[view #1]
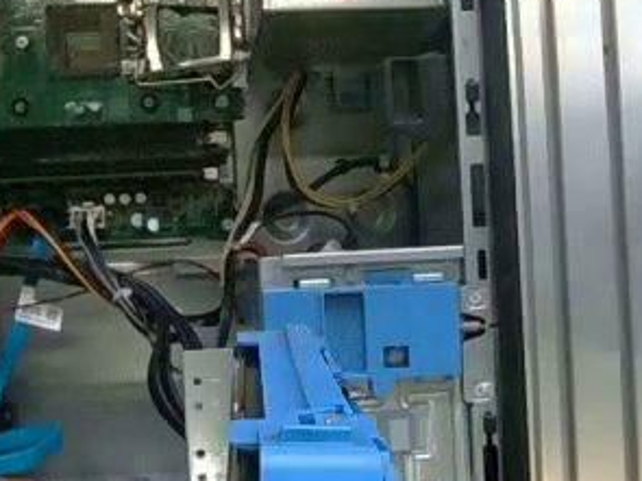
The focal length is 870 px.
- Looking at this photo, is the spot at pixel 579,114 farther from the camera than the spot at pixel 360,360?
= Yes.
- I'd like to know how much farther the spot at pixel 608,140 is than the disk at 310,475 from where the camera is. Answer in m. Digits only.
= 0.438
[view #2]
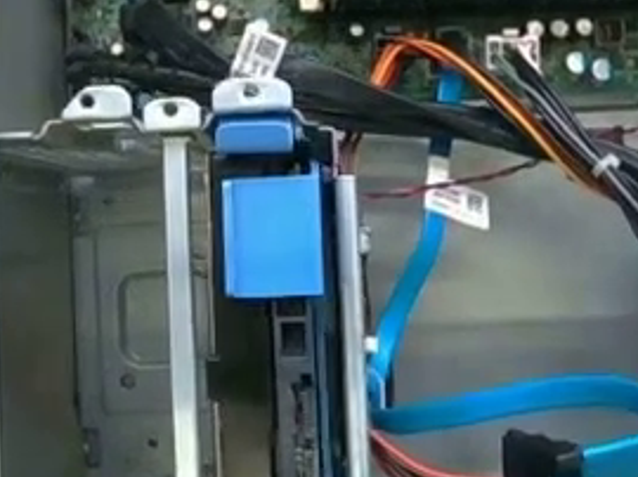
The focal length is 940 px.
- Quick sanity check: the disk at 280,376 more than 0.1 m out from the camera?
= Yes.
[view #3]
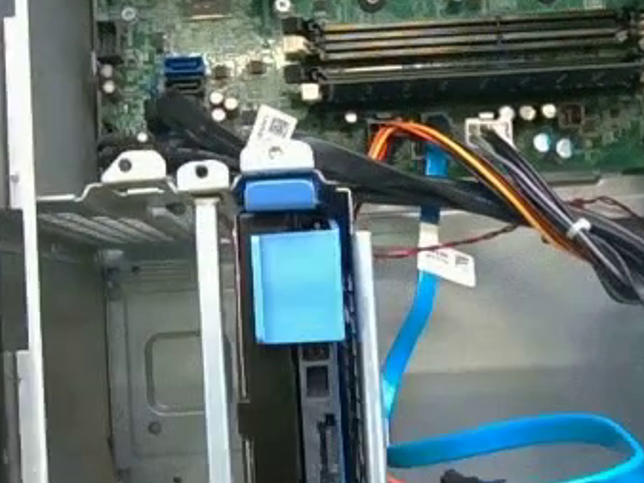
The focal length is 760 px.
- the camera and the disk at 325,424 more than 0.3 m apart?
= No.
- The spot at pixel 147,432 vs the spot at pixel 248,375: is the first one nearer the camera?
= No.
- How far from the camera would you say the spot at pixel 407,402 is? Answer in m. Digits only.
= 0.334
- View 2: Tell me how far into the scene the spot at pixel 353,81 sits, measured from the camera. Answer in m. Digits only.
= 0.274
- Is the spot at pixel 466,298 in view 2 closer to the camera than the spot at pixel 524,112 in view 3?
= No.
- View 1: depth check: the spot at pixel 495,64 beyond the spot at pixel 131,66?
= No.
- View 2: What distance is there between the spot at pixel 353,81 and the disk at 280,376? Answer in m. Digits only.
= 0.102
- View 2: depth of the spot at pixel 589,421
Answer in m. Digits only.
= 0.358
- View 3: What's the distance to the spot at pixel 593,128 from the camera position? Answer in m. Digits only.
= 0.328
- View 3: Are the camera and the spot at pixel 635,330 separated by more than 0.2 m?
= Yes.
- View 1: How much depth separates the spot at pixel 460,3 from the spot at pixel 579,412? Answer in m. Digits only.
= 0.185
